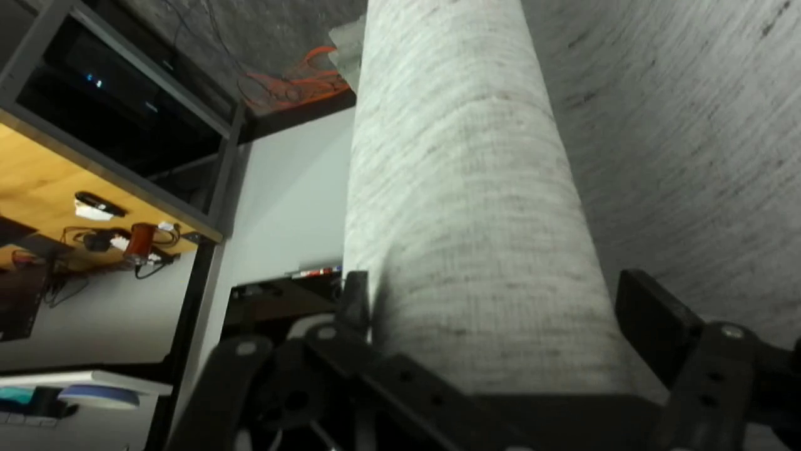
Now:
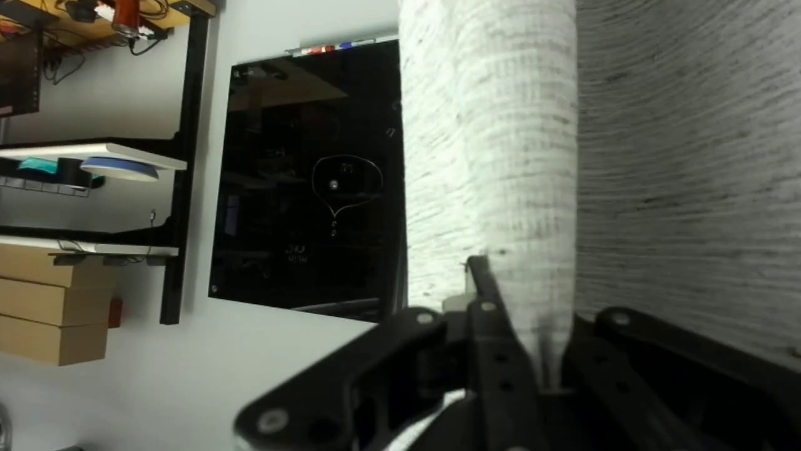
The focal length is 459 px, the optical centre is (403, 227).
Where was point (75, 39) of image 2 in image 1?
[83, 265]
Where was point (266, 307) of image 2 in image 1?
out of view
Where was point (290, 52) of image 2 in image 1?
[289, 274]
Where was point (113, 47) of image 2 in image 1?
[119, 272]
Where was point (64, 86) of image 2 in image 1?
[60, 309]
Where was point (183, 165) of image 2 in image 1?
[167, 390]
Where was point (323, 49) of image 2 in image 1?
[321, 271]
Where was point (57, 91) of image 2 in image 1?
[51, 314]
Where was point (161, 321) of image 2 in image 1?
out of view
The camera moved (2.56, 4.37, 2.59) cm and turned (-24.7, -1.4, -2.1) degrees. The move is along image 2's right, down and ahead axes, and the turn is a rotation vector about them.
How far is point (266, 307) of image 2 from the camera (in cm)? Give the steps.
Same point in image 1: out of view, so can't triangulate
Depth ≈ 180.7 cm
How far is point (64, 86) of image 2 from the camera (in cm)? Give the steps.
Same point in image 1: (60, 309)
Lens distortion: small
Without the rotation = (60, 309) rotated by (24.7, 1.4, 2.1) degrees = (71, 95)
Shift in y = 95 - 86 = 9 px, too small to triangulate
Depth ≈ 262.9 cm
